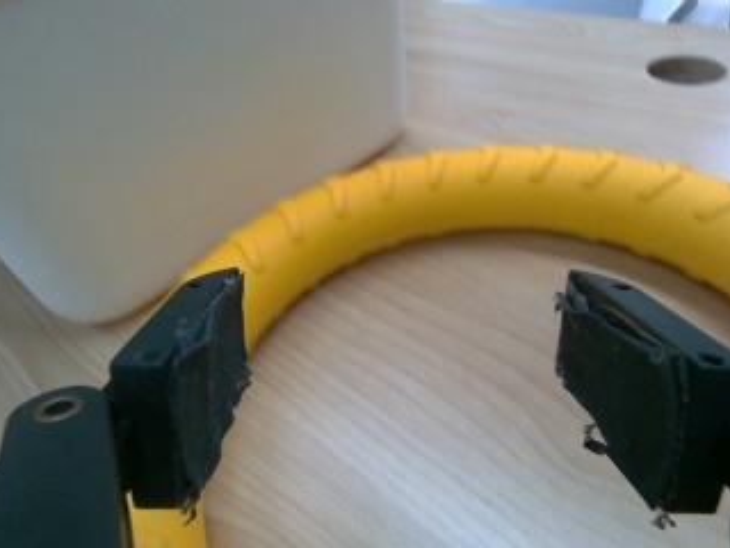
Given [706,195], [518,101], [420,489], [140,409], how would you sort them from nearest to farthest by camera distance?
[140,409] < [420,489] < [706,195] < [518,101]

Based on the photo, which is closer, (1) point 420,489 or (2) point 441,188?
(1) point 420,489

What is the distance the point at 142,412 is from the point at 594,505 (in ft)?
0.499

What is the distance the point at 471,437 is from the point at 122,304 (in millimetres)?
170

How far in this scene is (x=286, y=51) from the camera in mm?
231

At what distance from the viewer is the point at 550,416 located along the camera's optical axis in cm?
18.6

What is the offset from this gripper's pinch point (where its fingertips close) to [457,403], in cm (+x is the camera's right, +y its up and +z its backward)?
(2.8, -4.4, -8.2)

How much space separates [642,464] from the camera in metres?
0.079

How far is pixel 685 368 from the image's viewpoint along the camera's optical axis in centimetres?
7.1

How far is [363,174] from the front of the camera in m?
0.238

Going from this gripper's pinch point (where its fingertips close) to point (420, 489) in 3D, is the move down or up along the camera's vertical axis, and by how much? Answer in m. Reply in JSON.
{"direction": "down", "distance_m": 0.069}

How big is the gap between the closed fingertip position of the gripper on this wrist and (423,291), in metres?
0.126

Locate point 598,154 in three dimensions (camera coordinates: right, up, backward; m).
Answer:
(0.107, 0.055, -0.227)

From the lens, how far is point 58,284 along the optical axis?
8.45 inches

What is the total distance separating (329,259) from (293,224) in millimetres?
24

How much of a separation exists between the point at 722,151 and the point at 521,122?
0.116m

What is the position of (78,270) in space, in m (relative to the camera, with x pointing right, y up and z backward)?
(-0.124, 0.002, -0.213)

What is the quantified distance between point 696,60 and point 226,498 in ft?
1.385

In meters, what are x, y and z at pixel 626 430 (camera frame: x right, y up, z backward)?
(0.044, -0.026, -0.083)

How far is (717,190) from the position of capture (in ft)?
0.660

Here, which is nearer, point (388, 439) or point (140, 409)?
point (140, 409)

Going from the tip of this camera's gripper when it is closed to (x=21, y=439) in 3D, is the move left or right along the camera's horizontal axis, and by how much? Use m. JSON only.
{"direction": "left", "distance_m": 0.050}

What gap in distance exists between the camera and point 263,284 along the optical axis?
0.211 meters

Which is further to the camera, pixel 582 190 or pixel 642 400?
pixel 582 190

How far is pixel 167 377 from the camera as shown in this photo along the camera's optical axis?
2.73 inches

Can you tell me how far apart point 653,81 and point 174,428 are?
15.64 inches

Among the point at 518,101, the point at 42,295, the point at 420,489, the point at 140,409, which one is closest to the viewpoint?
the point at 140,409
